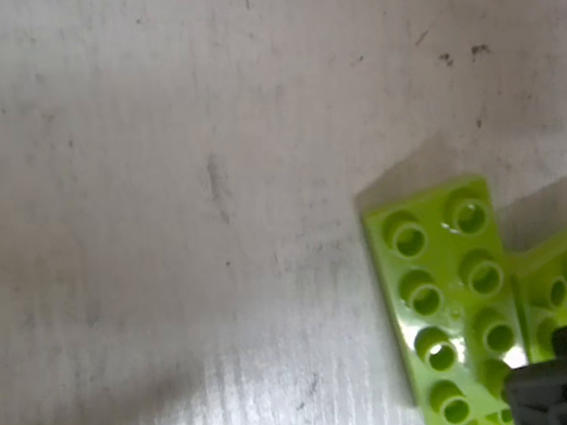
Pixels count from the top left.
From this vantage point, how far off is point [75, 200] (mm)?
108
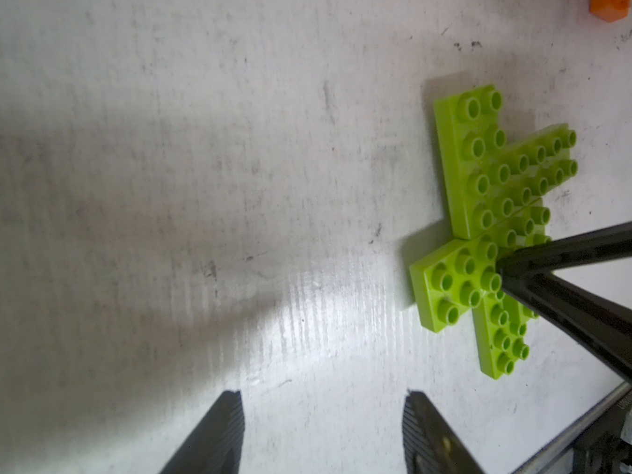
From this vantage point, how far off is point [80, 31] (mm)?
89
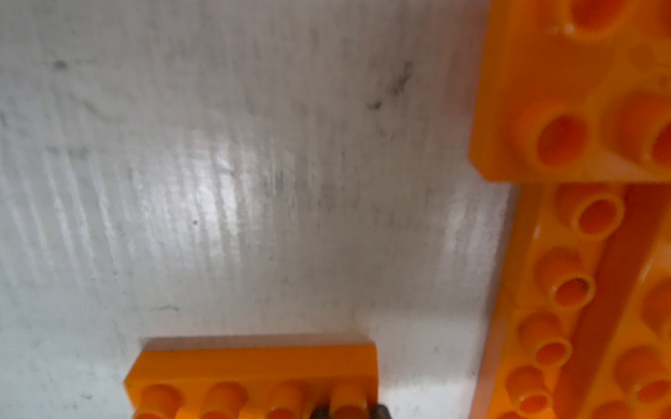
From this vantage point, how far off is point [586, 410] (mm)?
80
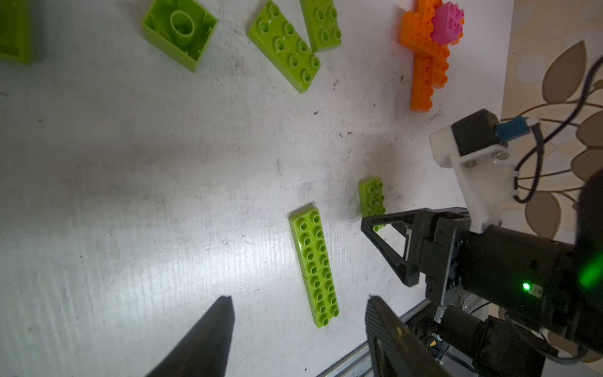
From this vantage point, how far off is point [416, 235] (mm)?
197
